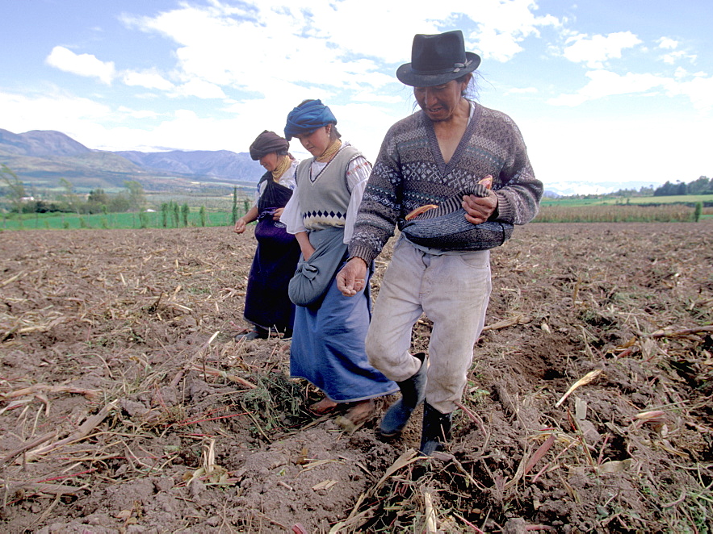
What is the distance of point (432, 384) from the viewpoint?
2.29 m

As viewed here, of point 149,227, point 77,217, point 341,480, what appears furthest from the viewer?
point 77,217

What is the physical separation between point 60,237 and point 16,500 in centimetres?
1654

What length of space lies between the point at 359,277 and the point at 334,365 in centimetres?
72

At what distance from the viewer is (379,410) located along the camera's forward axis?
3.00 m

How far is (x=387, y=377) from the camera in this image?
240 centimetres

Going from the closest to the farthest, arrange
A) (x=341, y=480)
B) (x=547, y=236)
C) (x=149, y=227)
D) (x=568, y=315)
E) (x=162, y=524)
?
(x=162, y=524), (x=341, y=480), (x=568, y=315), (x=547, y=236), (x=149, y=227)

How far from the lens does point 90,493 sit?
2.12 meters

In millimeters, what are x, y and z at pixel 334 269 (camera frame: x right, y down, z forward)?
(-133, 12, 2792)

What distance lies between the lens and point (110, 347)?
4.39 metres

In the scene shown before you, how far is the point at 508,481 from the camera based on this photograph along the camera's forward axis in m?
2.02

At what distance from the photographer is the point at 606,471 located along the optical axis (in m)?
2.07

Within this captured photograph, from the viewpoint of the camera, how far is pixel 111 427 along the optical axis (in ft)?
8.54

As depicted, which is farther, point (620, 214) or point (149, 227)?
point (620, 214)

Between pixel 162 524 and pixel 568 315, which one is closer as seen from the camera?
pixel 162 524

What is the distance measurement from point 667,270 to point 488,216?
6429 millimetres

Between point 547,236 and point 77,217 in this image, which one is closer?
point 547,236

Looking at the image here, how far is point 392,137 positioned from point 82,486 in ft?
7.27

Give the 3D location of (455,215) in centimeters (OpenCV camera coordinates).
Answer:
(45, -23, 208)

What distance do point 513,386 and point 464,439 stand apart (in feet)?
2.59

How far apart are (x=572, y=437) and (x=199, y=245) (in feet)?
34.6

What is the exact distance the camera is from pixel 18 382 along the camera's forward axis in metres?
3.53

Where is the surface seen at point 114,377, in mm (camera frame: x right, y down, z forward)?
(-1879, 861, 3537)
